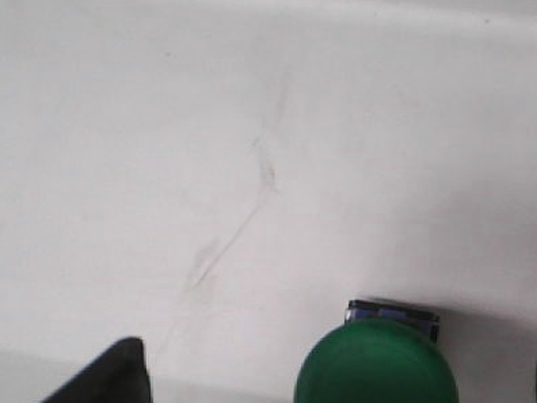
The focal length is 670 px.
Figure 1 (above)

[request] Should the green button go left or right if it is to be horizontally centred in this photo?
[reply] left
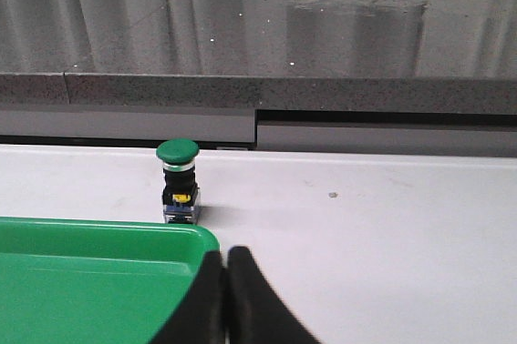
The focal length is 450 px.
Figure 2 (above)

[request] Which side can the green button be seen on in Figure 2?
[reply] left
